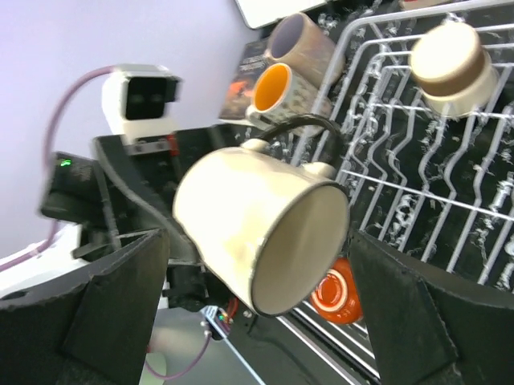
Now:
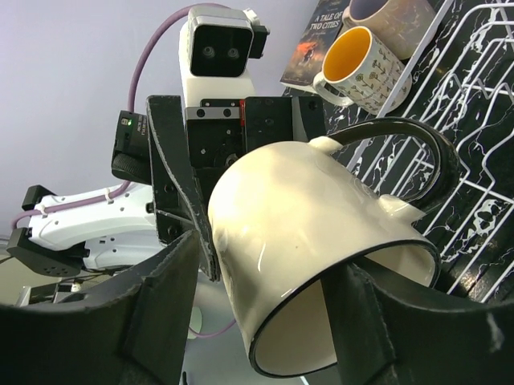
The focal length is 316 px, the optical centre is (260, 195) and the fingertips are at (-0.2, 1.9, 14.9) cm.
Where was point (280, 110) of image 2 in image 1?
[202, 138]
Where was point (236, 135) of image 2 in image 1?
[168, 165]
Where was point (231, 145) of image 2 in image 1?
[167, 174]
